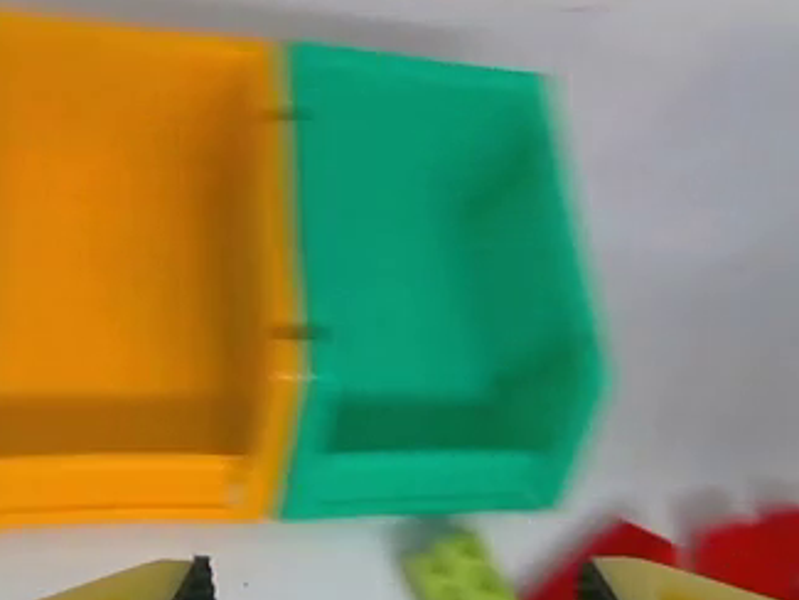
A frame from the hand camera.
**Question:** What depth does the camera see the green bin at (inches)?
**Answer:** 17.9 in.

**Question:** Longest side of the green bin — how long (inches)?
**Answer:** 7.3 in.

